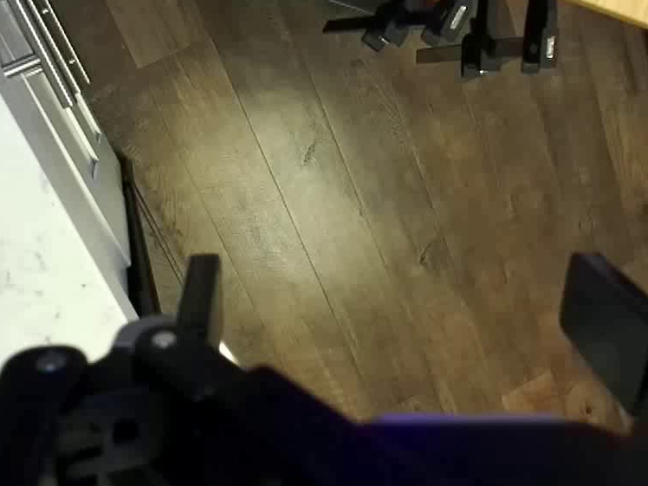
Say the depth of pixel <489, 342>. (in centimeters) Looks like 156.9 centimeters.
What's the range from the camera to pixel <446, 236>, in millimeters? Pixel <446, 236> sits about 1445 millimeters away.
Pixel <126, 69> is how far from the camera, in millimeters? 1134 millimeters, roughly.
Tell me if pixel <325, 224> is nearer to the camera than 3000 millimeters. Yes.
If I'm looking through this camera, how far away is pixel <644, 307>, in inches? 5.3 inches or so.
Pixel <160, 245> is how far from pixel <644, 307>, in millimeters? It's about 1169 millimeters.
